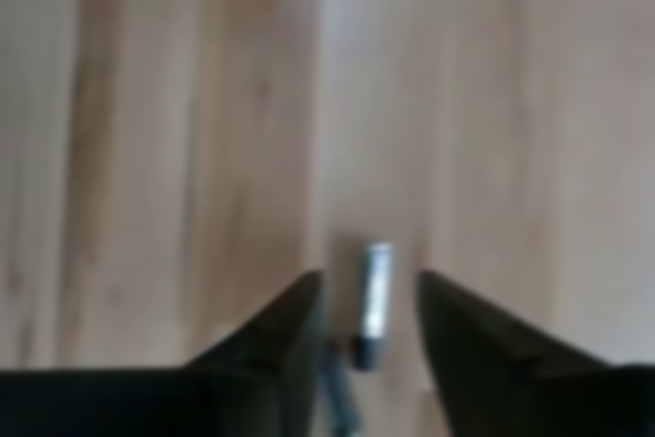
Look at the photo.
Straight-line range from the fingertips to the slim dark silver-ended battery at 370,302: 3.0 cm.
